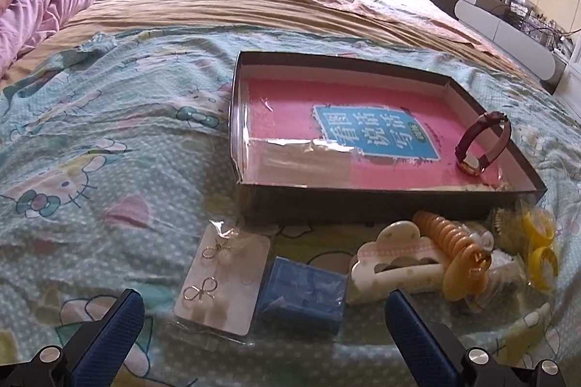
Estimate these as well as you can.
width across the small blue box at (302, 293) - 4.3 cm
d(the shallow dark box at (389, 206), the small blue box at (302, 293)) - 9.1 cm
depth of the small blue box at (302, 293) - 14.4 cm
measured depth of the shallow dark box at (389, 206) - 18.9 cm
